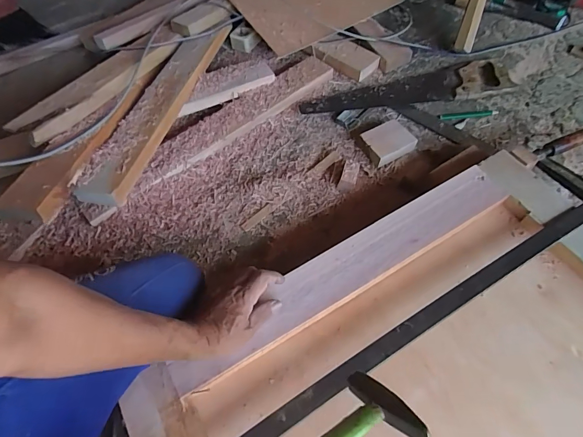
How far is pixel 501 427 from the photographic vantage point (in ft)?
1.581

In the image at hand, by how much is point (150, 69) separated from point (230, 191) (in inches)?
13.66

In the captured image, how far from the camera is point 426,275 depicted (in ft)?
1.951

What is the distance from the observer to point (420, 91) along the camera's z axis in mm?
884

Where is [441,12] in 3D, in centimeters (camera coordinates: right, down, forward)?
(43.9, -60.5, 109.5)

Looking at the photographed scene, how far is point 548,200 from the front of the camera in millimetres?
623

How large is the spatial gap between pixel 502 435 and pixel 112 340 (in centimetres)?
48.5

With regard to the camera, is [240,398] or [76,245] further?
[76,245]

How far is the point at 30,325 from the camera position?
0.301m

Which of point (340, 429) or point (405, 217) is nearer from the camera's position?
point (340, 429)

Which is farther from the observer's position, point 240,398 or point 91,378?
point 240,398

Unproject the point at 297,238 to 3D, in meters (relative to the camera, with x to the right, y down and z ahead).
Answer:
(0.011, 0.037, 0.691)

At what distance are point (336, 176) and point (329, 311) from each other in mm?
297

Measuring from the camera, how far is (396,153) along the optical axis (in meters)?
0.772

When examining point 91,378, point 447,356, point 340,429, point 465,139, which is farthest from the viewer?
point 465,139

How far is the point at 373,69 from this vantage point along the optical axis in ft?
3.057

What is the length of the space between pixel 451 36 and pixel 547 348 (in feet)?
2.784

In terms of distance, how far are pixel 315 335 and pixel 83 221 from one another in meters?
0.485

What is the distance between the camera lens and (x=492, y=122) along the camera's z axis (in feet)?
2.764

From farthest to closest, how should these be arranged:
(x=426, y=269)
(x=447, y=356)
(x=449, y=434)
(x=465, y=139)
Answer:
(x=465, y=139)
(x=426, y=269)
(x=447, y=356)
(x=449, y=434)

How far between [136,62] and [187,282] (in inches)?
21.42

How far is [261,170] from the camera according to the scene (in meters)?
0.781

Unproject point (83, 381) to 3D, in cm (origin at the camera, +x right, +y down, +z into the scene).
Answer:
(-20.3, 15.9, 36.4)
